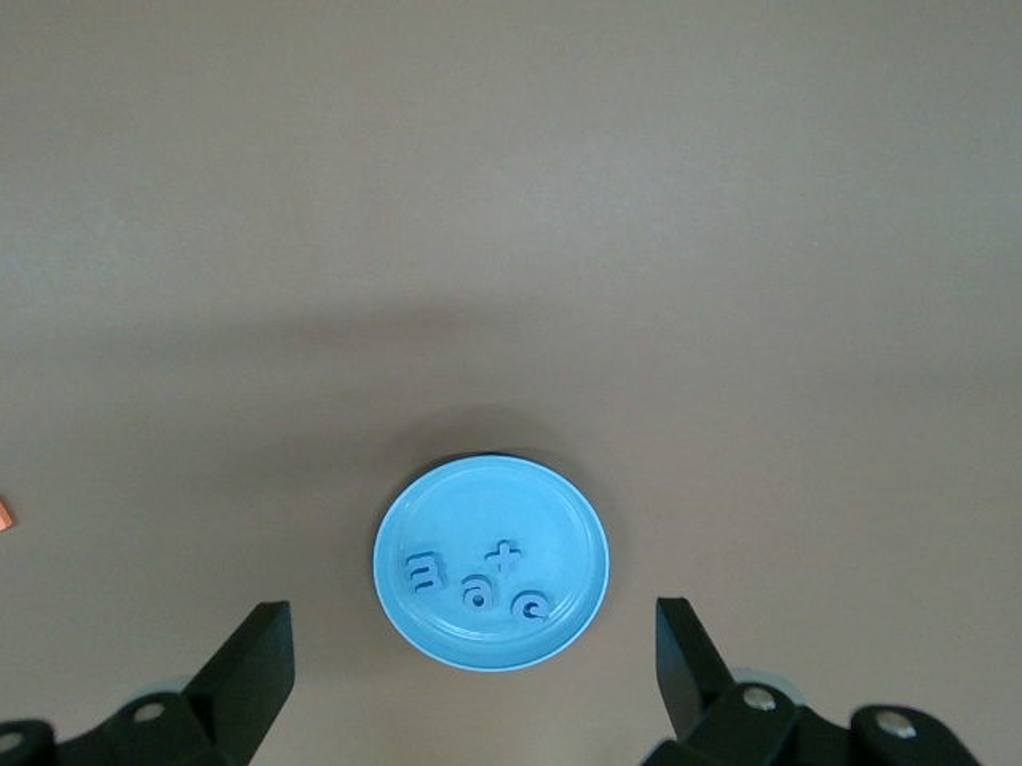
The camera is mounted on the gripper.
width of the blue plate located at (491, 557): 7.7 inches.
